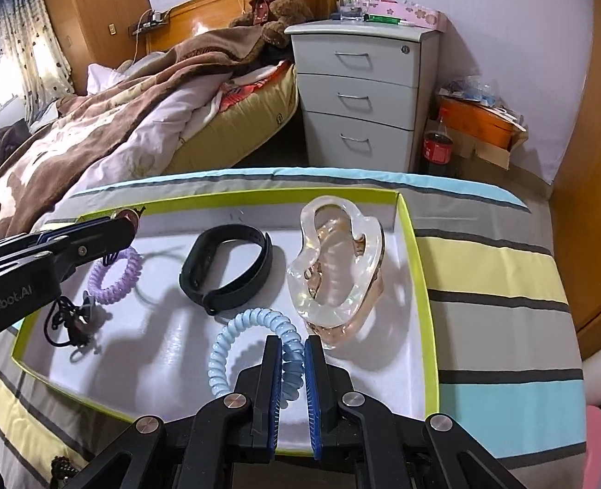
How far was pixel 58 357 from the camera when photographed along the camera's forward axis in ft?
0.489

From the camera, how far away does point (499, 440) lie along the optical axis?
9.7 cm

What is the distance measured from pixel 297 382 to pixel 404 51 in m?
0.800

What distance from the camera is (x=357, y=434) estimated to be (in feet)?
0.199

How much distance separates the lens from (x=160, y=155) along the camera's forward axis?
55.5 cm

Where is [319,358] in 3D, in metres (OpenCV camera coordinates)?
(0.007, 0.040, 0.095)

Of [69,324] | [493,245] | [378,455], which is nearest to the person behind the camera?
[378,455]

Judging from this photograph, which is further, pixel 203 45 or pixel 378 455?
pixel 203 45

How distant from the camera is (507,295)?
15.4cm

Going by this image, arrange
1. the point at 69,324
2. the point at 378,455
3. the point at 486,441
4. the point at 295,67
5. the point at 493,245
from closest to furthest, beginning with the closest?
the point at 378,455
the point at 486,441
the point at 69,324
the point at 493,245
the point at 295,67

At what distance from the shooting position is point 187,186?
26.4 centimetres

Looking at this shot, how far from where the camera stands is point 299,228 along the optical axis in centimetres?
20.6

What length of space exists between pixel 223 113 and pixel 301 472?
2.650 feet

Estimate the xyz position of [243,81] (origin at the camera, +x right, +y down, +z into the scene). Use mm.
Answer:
(-177, -529, 792)

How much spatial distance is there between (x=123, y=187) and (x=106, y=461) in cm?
32.6

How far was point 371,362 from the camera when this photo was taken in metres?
0.139

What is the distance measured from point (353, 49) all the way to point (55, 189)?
834 millimetres

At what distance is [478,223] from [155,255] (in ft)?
0.856

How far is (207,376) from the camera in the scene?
0.140 meters

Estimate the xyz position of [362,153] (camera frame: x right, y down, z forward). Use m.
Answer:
(0.211, -0.311, 0.921)

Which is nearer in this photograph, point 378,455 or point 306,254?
point 378,455

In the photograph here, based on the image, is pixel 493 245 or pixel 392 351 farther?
pixel 493 245

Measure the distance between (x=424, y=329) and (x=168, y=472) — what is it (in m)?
0.119
